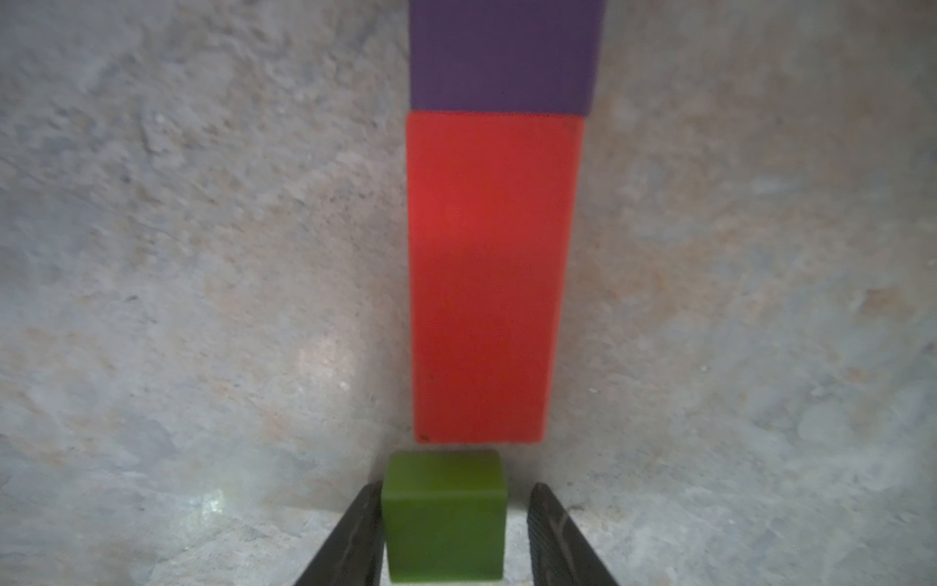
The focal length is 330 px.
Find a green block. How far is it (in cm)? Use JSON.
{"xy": [444, 493], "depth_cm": 7.9}
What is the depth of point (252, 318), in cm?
8.2
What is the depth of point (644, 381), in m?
0.09
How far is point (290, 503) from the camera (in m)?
0.10
